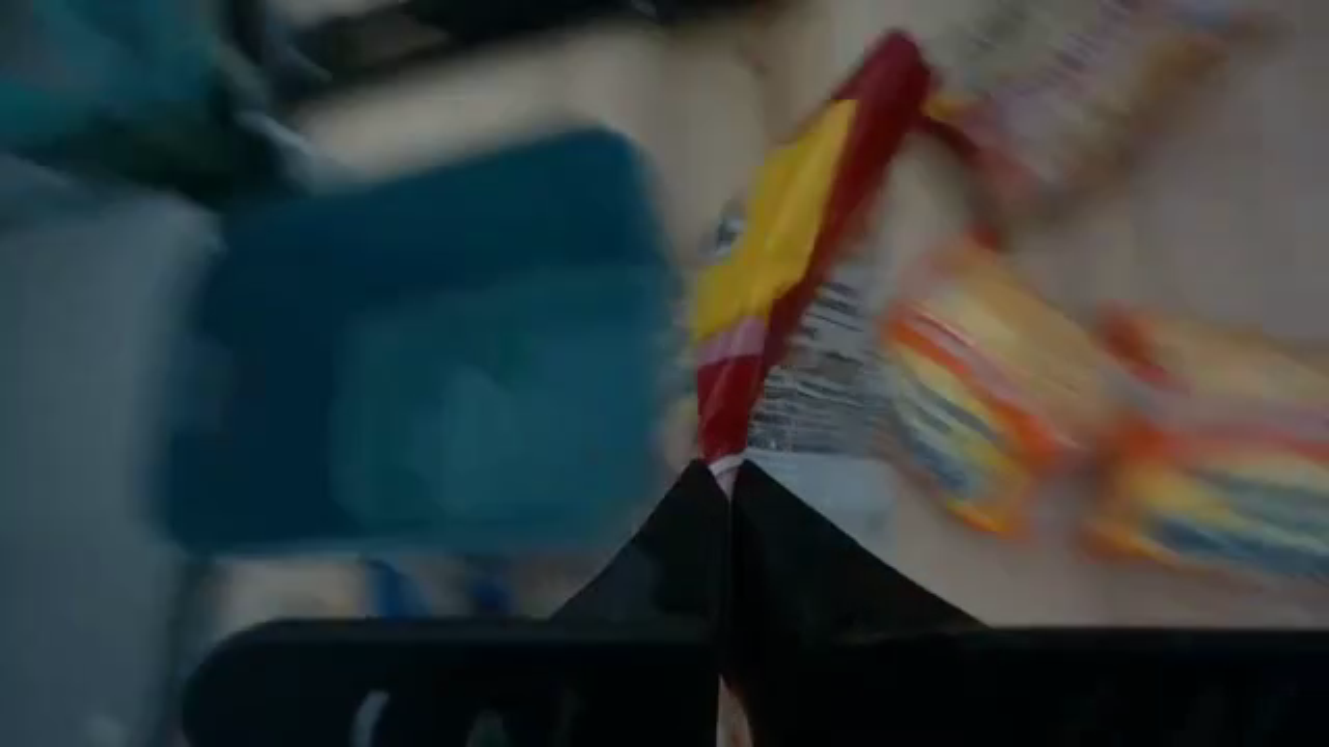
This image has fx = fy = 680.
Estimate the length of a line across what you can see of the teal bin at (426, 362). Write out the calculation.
Real size ≈ 26.0 cm
Edge pixels: (190, 341), (669, 341)
Size in the image = 669 - 190 = 479 px
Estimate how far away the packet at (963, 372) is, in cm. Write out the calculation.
Real size ≈ 10.2 cm
Edge pixels: (891, 308), (1068, 465)
Size in the image = √((1068 - 891)² + (465 - 308)²) = 237 px
Distance from the camera = focal length · real size / size in the image = 680 · 10.2 / 237 = 29.3 cm
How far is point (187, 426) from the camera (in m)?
0.346
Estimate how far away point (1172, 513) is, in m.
0.260
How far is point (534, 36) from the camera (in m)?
0.477
